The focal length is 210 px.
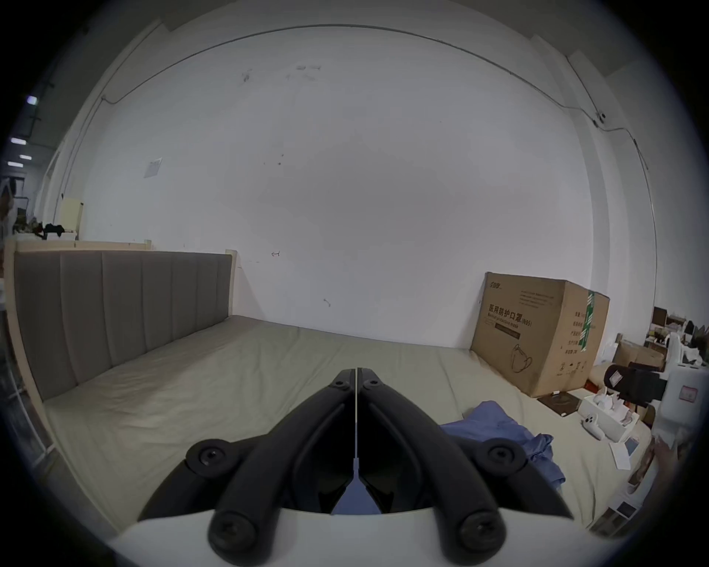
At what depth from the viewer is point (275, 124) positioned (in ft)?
3.47

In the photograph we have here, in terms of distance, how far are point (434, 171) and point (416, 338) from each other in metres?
1.01

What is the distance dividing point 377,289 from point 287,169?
0.89 metres

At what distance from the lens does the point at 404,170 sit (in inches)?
43.06

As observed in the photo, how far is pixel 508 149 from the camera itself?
105.2cm

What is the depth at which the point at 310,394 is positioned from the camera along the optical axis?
0.56 metres

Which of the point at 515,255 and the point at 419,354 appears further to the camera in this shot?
the point at 515,255

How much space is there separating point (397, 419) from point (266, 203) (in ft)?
4.22

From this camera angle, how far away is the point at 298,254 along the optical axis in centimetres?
113.9

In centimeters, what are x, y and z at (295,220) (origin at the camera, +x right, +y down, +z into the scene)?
(-33.2, -35.8, 112.2)

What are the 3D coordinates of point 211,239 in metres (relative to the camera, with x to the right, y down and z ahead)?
(-0.919, -0.286, 1.128)

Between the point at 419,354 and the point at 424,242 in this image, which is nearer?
the point at 419,354

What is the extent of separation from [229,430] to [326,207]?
1091 millimetres

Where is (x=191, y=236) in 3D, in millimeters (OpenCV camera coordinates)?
(-1110, -324, 1126)

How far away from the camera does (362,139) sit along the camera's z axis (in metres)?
1.07

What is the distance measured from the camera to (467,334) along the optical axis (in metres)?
1.19

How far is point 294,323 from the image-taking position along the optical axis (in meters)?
1.18

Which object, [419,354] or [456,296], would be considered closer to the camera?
[419,354]

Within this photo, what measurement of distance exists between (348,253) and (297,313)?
445 mm

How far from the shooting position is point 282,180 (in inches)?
43.25

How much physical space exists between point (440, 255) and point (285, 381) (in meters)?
1.01
